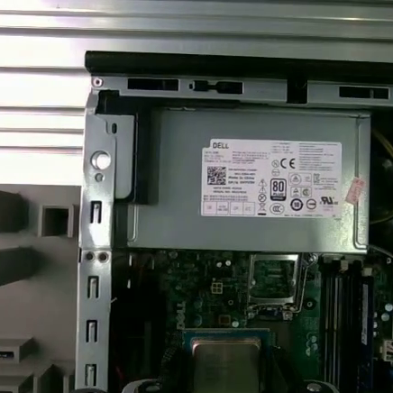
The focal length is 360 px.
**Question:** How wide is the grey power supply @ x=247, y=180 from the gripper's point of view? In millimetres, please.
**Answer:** 109 millimetres

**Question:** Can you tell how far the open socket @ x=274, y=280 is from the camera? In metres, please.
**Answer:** 0.335 metres

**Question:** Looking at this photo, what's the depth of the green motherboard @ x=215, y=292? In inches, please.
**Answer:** 13.0 inches

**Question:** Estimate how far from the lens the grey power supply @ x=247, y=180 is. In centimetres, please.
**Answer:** 19.6 centimetres

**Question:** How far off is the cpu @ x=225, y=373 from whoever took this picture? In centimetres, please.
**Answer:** 14.8 centimetres

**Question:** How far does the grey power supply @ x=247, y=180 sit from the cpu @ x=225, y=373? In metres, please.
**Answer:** 0.099 metres

